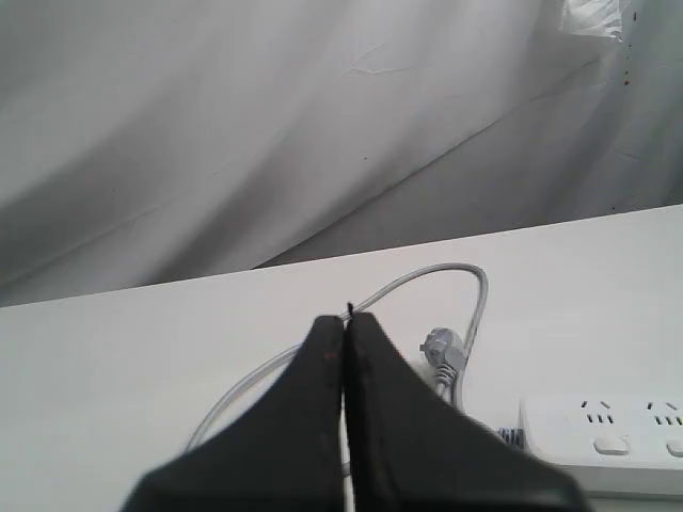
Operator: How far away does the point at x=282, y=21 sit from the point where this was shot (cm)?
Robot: It's 73.0 cm away.
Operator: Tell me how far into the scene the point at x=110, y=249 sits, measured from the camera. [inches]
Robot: Approximately 31.7 in.
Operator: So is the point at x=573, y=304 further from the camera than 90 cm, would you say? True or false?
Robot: false
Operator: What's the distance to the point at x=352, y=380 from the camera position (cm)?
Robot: Roughly 9.6 cm from the viewpoint.
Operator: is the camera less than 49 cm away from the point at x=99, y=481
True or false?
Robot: true
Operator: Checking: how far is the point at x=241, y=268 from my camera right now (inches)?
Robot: Somewhere near 34.4 in.
